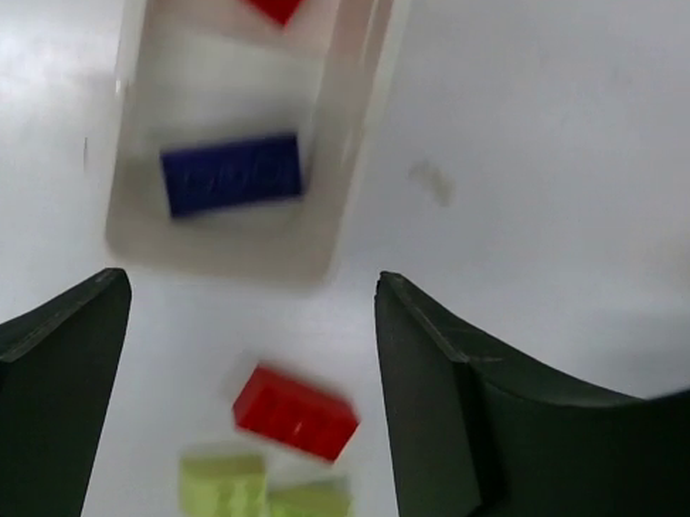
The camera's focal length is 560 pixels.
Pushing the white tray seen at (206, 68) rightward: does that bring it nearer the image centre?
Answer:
Yes
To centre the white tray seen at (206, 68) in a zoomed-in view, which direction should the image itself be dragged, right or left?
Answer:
Right
